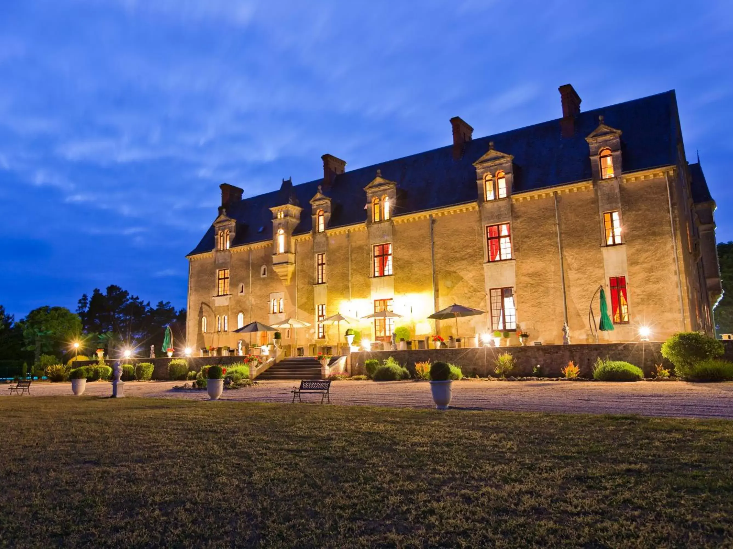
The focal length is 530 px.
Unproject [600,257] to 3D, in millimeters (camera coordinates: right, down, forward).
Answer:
(10432, -767, 23588)

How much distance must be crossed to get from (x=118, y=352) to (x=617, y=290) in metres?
57.9

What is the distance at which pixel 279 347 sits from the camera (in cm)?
3024

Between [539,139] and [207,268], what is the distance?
23.9 m

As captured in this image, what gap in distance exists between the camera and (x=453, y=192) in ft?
94.4

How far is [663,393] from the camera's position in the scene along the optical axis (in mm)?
13391

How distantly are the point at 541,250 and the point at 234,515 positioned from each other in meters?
22.5

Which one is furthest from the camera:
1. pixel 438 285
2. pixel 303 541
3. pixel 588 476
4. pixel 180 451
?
pixel 438 285

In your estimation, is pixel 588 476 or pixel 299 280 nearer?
pixel 588 476

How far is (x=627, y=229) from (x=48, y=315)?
178 ft

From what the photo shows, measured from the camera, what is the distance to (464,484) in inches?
222

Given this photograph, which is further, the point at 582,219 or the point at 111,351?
the point at 111,351

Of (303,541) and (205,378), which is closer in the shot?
(303,541)

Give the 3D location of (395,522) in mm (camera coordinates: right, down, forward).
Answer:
(254, 2161, 4637)

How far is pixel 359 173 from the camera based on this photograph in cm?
3567

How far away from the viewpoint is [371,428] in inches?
359

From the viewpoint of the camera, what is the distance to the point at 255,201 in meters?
40.4

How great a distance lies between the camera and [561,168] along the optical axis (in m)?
25.7

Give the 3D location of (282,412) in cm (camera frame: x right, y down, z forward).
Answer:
(-187, 309, 1197)

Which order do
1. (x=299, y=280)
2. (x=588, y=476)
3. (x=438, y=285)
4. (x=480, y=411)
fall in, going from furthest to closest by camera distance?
(x=299, y=280) > (x=438, y=285) > (x=480, y=411) > (x=588, y=476)

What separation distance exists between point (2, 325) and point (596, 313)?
41691 millimetres

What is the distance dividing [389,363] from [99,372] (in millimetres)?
19436

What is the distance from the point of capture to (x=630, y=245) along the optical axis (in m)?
23.0
